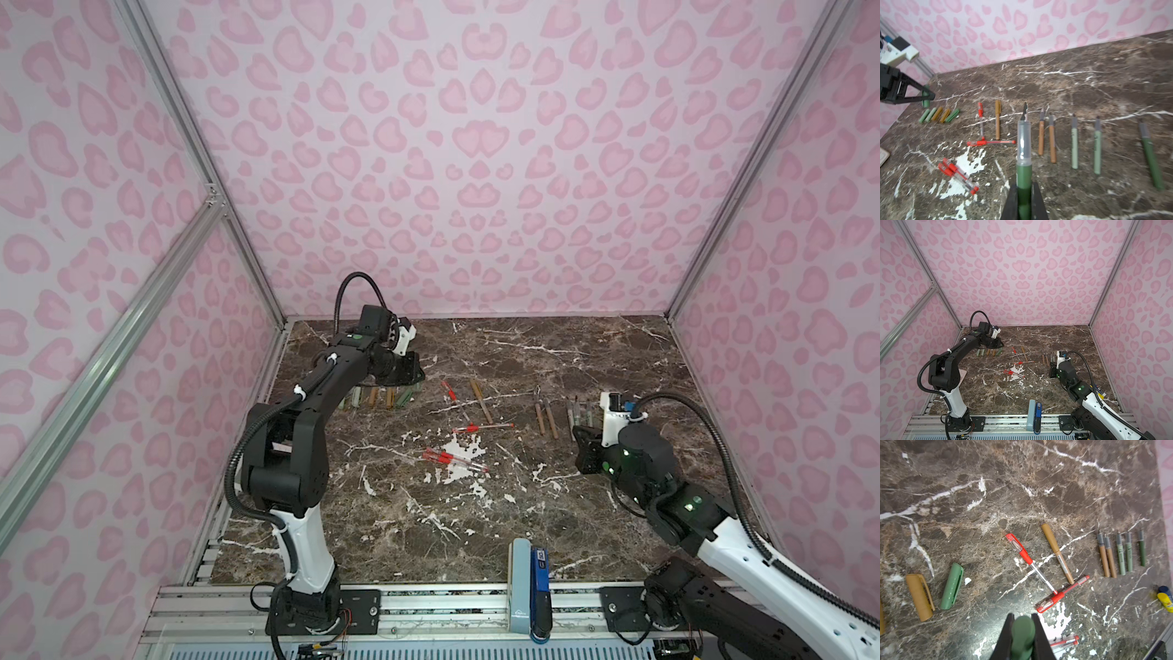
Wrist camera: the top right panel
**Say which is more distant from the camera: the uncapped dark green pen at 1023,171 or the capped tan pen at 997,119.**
The capped tan pen sits farther back.

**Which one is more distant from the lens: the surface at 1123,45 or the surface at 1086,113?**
The surface at 1123,45 is farther.

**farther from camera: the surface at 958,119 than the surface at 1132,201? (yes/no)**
Yes.

